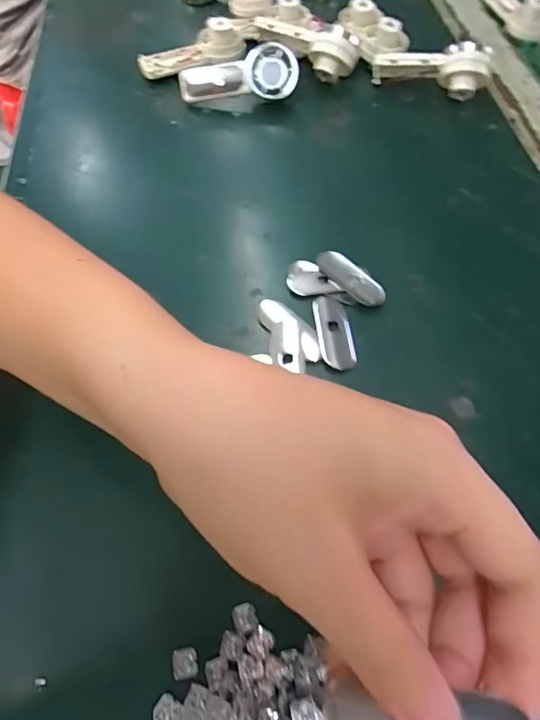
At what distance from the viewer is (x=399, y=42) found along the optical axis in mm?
425

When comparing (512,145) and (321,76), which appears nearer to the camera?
(512,145)

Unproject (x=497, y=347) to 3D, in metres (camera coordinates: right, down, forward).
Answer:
(0.135, -0.007, 0.289)

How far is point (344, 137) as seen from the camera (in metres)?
0.42

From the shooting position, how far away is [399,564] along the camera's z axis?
0.483 feet

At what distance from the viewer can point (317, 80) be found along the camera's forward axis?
0.43 metres

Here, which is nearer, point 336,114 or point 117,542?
point 117,542

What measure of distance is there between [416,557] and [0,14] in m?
0.97

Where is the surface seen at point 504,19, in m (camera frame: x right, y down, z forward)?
(0.227, -0.330, 0.474)

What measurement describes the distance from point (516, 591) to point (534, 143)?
376mm

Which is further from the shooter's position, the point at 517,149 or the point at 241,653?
the point at 517,149

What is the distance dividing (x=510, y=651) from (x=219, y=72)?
17.21 inches

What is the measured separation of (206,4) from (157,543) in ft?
1.70

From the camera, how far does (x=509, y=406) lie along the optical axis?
0.27 metres

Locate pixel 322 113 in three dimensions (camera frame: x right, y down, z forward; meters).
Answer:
(0.044, -0.206, 0.410)

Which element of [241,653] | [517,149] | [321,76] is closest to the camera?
[241,653]

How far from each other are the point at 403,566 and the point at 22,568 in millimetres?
225

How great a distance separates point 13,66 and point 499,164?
0.83 metres

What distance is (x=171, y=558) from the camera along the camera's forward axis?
0.30m

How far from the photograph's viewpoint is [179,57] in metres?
0.44

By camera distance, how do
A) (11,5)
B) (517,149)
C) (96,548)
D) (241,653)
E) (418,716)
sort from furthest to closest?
(11,5)
(517,149)
(96,548)
(241,653)
(418,716)

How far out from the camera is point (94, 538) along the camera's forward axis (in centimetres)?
29.2

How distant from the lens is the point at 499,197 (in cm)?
35.3
